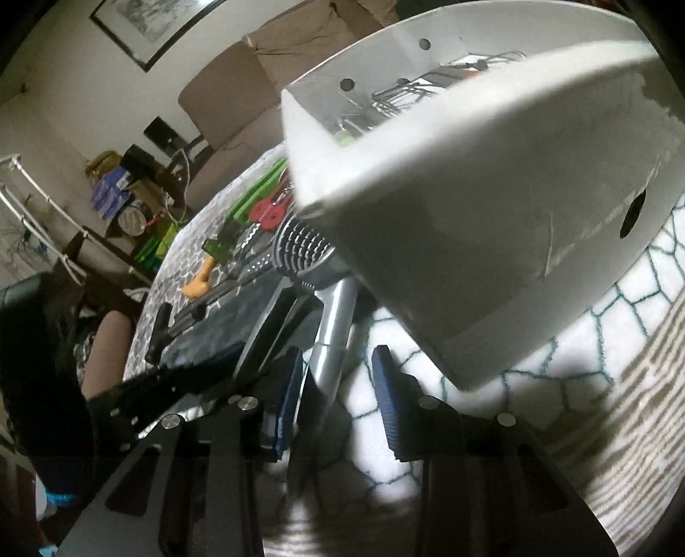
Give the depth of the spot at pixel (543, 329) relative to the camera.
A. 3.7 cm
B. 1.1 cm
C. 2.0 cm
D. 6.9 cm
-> D.
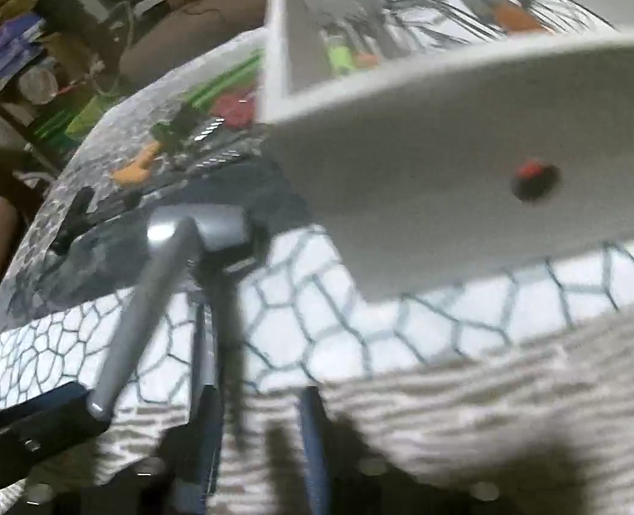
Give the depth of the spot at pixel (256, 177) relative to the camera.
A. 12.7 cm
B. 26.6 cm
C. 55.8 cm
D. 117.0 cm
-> B.
